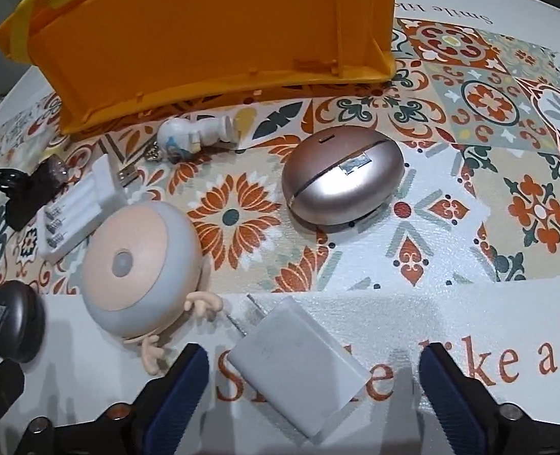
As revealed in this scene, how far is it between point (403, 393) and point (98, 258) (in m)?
0.154

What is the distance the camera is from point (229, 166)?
0.618 ft

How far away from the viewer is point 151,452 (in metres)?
0.060

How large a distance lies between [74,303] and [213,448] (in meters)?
0.123

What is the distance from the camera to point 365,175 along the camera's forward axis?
0.136 m

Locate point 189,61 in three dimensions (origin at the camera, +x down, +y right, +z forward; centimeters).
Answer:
(-12.0, -6.7, 19.7)

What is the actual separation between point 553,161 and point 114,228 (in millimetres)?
277

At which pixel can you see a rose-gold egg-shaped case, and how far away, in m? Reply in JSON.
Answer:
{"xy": [342, 179], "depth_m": 0.136}

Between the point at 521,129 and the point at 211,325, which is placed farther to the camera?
the point at 521,129

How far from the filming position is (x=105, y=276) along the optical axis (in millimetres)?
129

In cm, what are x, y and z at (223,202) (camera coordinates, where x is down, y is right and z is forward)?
(-1.5, -3.2, 17.6)

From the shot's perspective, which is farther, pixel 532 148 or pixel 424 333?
pixel 532 148

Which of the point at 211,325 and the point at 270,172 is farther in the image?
the point at 270,172

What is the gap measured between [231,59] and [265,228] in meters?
0.127

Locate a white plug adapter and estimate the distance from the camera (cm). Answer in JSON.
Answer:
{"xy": [302, 382], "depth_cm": 10.4}

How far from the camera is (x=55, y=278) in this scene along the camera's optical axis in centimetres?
17.5

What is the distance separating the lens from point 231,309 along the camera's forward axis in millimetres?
145

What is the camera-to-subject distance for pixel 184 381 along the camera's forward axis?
8.7 cm

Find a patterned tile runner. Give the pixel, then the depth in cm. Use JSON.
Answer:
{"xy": [536, 127], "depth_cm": 17.3}

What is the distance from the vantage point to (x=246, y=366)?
11.0cm
